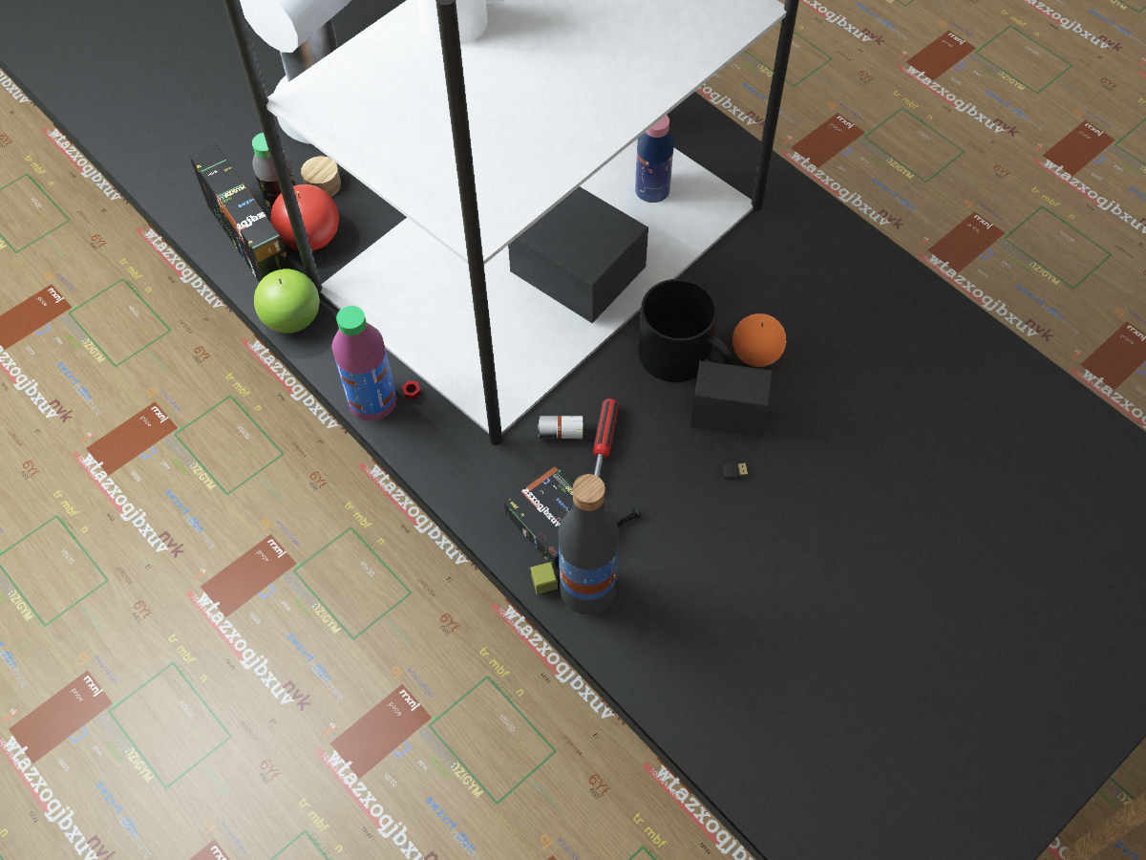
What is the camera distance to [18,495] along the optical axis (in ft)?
7.399

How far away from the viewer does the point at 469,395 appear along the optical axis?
4.997 feet

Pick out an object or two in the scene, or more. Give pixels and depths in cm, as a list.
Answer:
- block (543,578): 138.4 cm
- bottle (363,366): 141.6 cm

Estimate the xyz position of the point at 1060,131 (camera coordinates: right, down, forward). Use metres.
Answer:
(1.005, -0.615, 2.671)

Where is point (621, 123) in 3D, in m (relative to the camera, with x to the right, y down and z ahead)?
(0.049, -0.310, 1.312)

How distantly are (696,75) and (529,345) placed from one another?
38.6 cm

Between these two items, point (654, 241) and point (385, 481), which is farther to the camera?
point (385, 481)

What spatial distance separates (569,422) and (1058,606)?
0.567 meters

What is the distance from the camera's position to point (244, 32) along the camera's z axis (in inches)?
49.03

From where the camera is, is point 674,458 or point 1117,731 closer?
point 1117,731

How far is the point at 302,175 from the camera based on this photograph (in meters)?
1.668

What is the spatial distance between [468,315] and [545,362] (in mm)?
117

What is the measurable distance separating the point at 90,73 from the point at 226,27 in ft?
0.655

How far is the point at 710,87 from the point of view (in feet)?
8.996

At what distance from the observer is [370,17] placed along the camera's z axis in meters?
1.857

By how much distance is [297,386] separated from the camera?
236.6cm

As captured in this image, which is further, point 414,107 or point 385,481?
point 385,481

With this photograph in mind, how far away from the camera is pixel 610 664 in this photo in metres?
1.359
